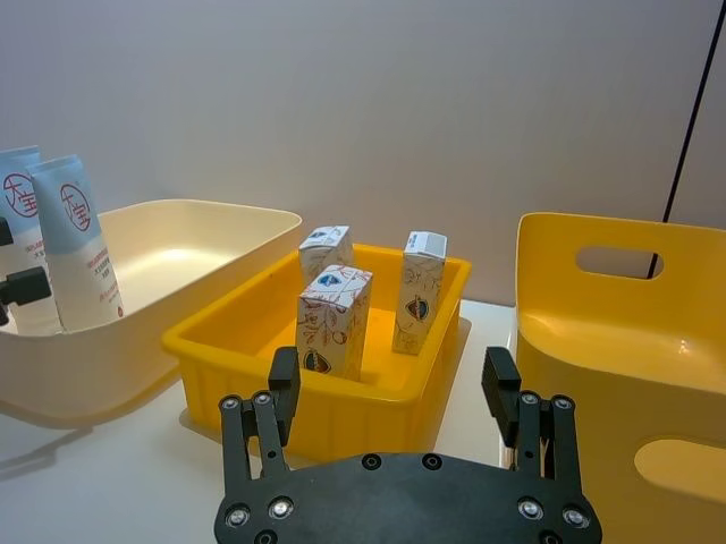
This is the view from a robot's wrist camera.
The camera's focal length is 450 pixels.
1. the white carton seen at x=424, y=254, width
around 3.4 cm
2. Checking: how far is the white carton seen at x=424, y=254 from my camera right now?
around 37.1 cm
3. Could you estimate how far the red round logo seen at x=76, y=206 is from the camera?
around 35.6 cm
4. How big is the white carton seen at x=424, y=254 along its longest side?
around 11.1 cm
